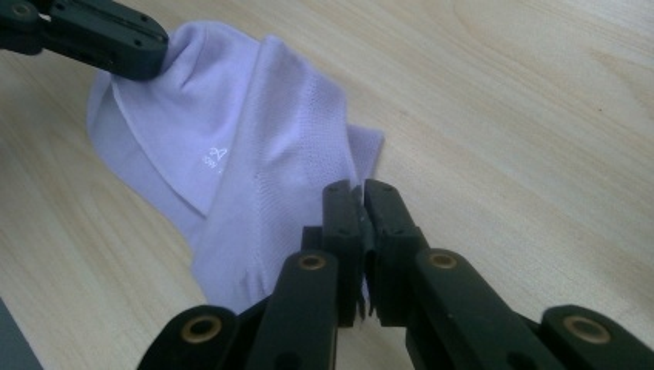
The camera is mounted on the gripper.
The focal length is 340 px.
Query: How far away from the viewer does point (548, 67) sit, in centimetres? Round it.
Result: 14
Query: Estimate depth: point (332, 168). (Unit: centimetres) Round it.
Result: 11
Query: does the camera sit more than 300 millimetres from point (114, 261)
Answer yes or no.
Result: No.
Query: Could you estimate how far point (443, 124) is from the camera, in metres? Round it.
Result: 0.15
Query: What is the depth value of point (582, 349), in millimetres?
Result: 49
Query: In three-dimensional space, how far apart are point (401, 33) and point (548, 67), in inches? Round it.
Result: 3
